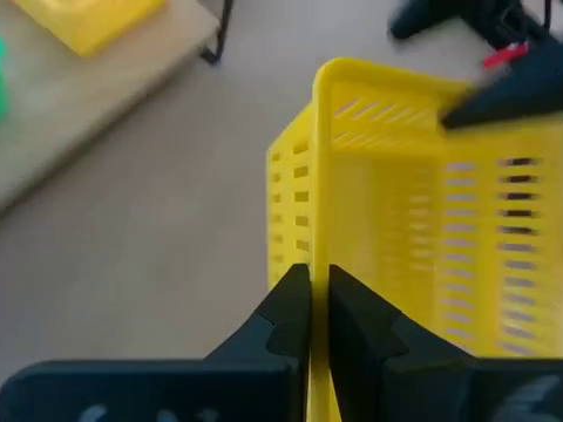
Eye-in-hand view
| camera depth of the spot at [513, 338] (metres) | 0.149 |
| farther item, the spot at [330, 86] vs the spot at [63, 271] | spot at [63, 271] |
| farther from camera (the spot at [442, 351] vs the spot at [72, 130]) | spot at [72, 130] |
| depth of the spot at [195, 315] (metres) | 0.269 |
